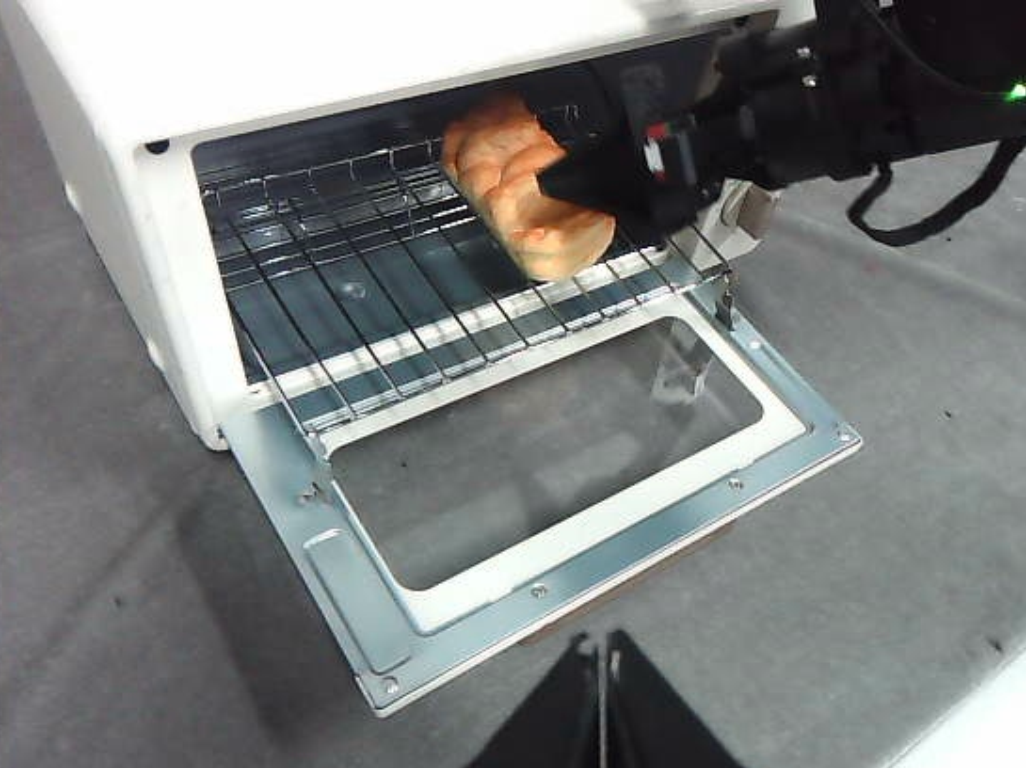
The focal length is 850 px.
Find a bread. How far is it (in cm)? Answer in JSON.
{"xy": [496, 149], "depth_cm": 43.3}
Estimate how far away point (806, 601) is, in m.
0.455
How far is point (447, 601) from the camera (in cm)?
37.3
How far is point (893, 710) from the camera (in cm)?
42.7
